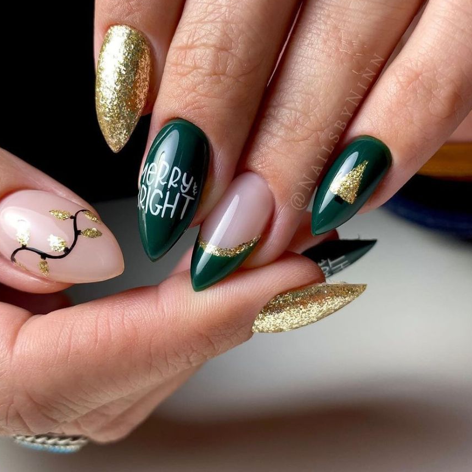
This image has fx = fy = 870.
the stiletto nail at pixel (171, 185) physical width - 1.0 centimeters
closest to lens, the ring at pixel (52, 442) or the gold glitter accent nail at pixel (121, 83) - The gold glitter accent nail
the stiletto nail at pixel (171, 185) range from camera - 13.7 centimeters
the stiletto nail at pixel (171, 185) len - 2.2 centimeters
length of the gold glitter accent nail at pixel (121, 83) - 2.0 centimeters
